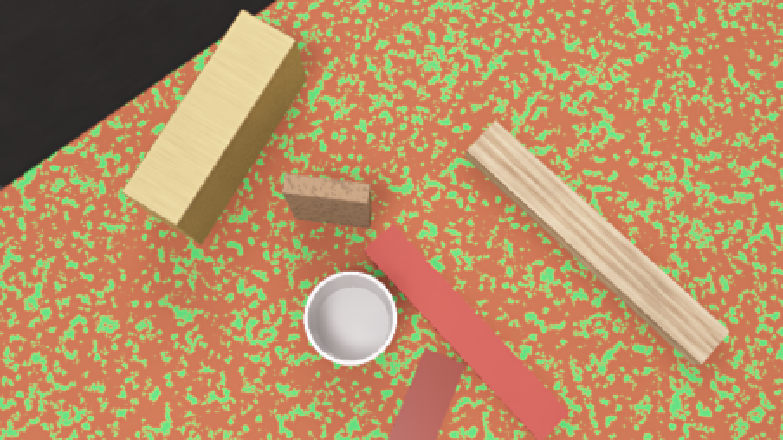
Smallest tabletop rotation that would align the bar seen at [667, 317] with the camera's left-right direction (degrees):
43
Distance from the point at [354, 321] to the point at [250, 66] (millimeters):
200
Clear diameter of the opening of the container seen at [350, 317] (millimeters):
58
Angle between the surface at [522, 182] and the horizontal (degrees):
1
